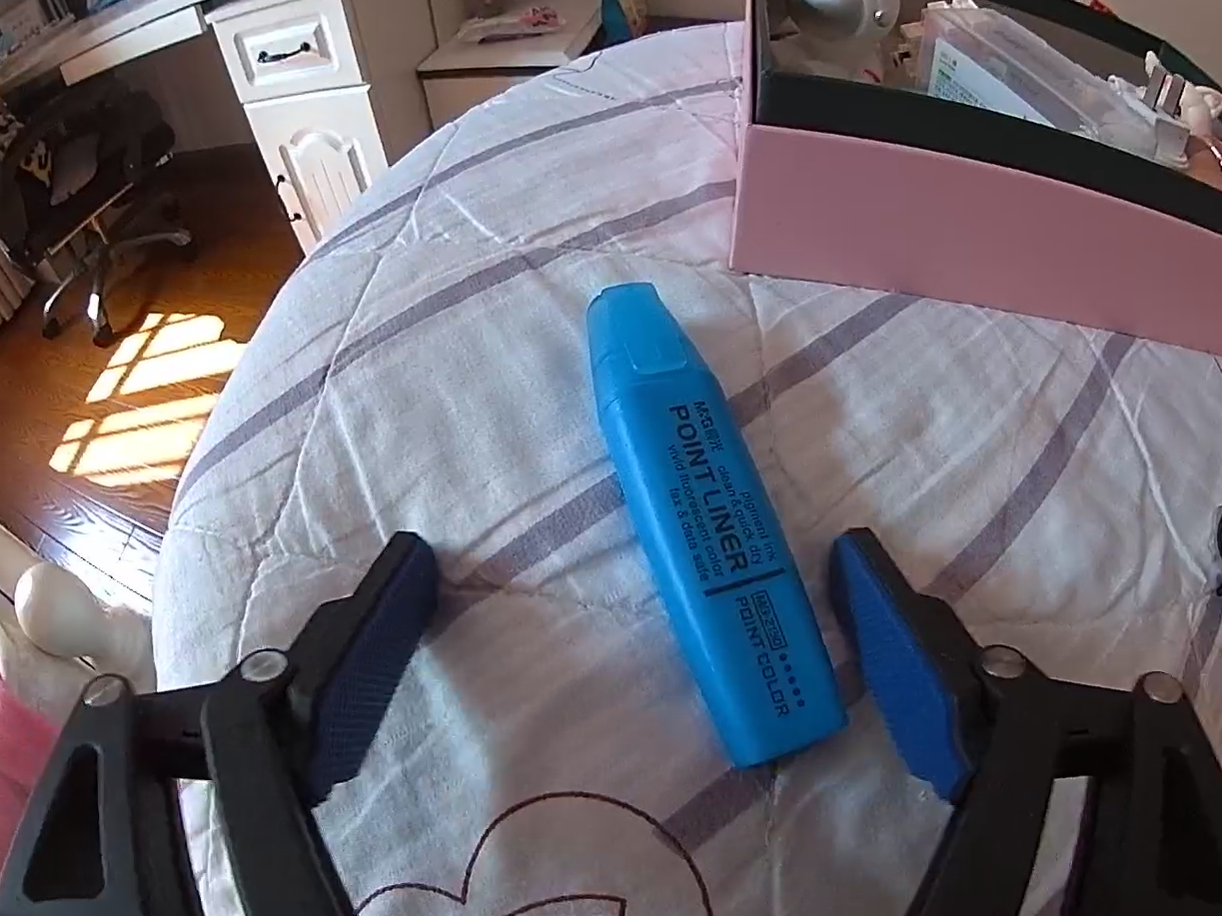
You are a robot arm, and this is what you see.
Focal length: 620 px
Give your best guess for how wide the blue highlighter marker seen at 715,545 is.

1.0 inches

From this vantage point, how far off is the blue highlighter marker seen at 715,545?

4.0 inches

Based on this photo, what's the distance between the box seen at 859,185 and the blue highlighter marker seen at 715,545?

3.8 inches

